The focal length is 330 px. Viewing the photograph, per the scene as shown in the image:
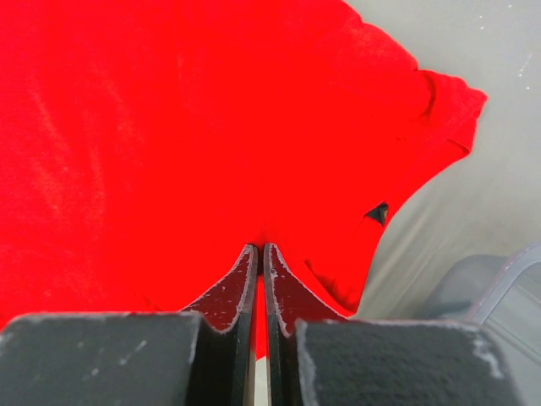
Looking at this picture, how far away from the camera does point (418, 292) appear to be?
279mm

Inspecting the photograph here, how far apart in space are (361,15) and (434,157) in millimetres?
127

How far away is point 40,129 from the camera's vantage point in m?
0.251

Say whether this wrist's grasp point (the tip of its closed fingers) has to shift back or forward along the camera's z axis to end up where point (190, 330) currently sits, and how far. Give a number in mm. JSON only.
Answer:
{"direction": "back", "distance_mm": 116}

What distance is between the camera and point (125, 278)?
0.262 meters

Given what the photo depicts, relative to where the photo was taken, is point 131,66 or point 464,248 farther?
point 464,248

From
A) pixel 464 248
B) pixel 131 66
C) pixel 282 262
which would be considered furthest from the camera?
pixel 464 248

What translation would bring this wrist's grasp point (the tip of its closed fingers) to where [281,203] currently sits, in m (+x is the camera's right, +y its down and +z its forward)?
(0.013, -0.022, 0.115)

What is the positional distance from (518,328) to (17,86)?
1.468 ft

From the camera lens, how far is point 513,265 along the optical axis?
0.192 m

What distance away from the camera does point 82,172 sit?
25.5cm

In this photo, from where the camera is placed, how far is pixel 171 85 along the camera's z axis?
254 millimetres

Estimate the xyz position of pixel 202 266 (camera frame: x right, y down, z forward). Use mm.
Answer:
(-55, 49, 267)

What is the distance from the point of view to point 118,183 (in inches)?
10.13

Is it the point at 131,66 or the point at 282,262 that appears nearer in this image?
the point at 282,262

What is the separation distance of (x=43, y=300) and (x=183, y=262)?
113 mm

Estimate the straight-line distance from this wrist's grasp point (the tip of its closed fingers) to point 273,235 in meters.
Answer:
0.117

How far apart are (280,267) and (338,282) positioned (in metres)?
0.173

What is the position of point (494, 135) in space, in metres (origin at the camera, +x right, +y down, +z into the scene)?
(0.188, -0.059, 0.275)

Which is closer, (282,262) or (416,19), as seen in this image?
(282,262)

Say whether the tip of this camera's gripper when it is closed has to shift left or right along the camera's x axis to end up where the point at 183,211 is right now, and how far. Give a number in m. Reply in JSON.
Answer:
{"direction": "left", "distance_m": 0.065}

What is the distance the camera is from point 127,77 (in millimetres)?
252

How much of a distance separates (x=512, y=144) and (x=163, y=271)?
0.308 metres

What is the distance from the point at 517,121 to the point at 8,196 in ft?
1.366

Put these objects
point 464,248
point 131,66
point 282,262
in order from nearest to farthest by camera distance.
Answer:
point 282,262, point 131,66, point 464,248

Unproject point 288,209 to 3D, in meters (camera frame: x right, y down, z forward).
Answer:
(0.015, 0.003, 0.264)

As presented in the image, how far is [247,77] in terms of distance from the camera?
25.5 centimetres
